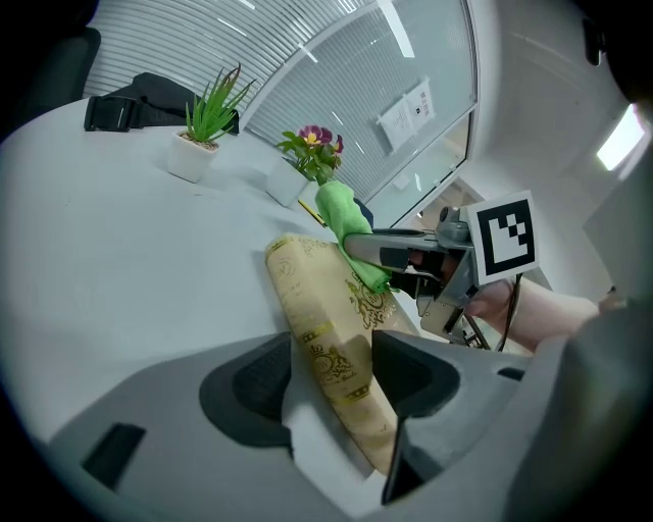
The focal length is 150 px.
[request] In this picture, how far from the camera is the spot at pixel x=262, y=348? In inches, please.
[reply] 2.6 in.
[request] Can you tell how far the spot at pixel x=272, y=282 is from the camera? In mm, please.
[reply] 138 mm.
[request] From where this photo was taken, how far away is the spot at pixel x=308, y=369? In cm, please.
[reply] 10.2 cm.
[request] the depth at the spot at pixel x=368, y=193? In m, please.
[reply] 1.213 m.
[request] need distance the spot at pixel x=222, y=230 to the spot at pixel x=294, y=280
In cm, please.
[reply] 9.0 cm.
